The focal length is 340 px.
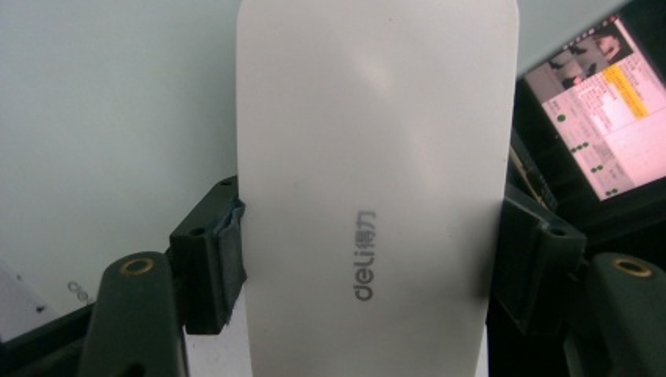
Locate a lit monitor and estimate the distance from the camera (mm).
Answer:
(596,134), 1104 mm

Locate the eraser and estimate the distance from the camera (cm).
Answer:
[377,157], 8.1 cm

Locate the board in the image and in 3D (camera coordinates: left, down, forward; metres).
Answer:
(118, 118), at (0.066, -0.021, 0.104)

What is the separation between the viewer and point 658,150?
105.0 cm

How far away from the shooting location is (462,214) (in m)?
0.083

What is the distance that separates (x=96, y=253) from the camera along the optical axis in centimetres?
11.7

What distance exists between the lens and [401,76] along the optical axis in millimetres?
77

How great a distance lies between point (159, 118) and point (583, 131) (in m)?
1.361

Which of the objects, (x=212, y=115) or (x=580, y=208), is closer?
(x=212, y=115)

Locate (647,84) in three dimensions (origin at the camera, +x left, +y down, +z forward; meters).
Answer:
(-0.976, -0.322, 1.050)

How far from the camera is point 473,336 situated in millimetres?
89

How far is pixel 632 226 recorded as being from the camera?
44.17 inches

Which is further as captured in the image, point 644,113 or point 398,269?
point 644,113

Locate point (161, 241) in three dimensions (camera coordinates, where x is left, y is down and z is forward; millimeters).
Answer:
(58, 18, 115)

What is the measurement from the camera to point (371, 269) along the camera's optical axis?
0.086 m

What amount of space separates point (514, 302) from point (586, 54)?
1402mm

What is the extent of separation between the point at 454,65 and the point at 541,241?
1.67 inches

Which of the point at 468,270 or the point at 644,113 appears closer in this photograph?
the point at 468,270

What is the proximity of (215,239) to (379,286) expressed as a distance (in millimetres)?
42

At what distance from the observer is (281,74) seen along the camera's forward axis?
0.078 metres
